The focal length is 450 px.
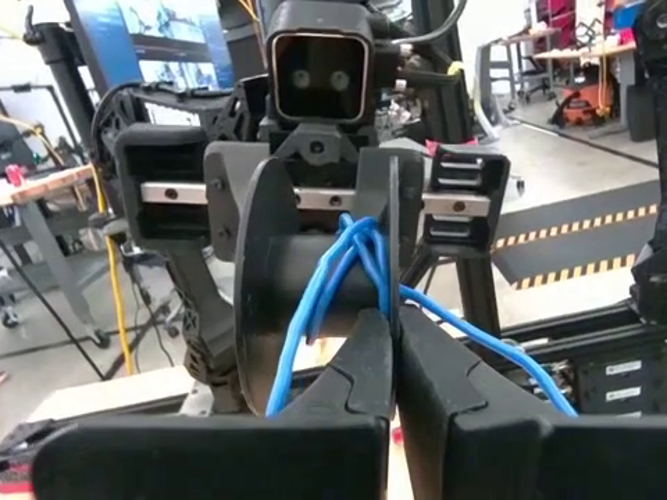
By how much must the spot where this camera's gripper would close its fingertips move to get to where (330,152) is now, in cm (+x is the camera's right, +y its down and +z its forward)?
(-1.5, -6.7, 11.0)

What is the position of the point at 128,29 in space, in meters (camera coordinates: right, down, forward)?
(-0.395, -0.425, 0.877)

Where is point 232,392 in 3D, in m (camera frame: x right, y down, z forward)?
(-0.139, 0.197, 0.624)

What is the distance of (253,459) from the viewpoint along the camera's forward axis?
0.113 feet

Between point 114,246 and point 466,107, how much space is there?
0.848m

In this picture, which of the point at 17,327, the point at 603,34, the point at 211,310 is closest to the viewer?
the point at 211,310

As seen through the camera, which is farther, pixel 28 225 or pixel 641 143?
pixel 641 143

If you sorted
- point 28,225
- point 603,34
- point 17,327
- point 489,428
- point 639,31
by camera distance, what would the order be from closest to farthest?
point 489,428 → point 639,31 → point 28,225 → point 17,327 → point 603,34

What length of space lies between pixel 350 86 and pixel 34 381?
3.002 m

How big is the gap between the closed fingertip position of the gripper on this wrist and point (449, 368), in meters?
0.038

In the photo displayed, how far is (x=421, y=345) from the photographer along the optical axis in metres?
0.081

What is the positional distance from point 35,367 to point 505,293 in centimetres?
271.5

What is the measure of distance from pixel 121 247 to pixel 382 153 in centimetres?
96.8

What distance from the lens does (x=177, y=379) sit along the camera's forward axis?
30.14 inches

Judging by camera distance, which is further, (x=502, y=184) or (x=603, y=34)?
(x=603, y=34)

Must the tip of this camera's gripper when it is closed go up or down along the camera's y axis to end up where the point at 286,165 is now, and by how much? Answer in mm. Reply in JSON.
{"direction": "up", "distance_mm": 61}

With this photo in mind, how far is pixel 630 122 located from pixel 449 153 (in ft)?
14.593

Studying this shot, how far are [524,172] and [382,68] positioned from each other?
12.751ft

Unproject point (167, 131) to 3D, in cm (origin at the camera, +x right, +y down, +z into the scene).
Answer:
(-7.8, -5.6, 21.5)

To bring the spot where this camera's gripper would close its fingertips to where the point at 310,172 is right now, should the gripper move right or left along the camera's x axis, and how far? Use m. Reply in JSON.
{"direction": "left", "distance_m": 0.025}

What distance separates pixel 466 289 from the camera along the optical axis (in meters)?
0.549

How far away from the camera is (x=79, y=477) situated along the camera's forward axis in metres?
0.036

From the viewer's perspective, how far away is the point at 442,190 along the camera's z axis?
0.761 feet

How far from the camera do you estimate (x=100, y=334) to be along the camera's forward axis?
8.960ft

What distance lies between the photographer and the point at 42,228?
108.34 inches

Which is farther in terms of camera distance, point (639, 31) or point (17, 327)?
point (17, 327)

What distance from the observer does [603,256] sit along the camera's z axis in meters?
2.181
